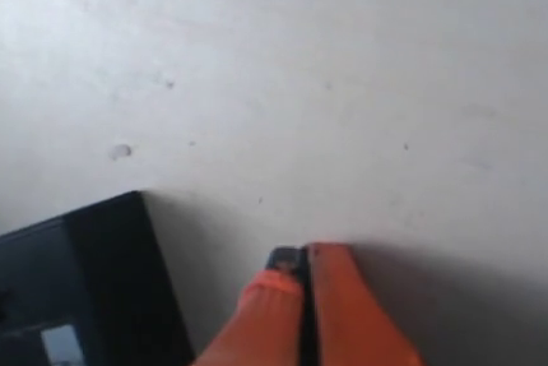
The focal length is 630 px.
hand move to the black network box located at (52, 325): Left by 4.8 cm, down by 0.4 cm and back by 0.3 cm.
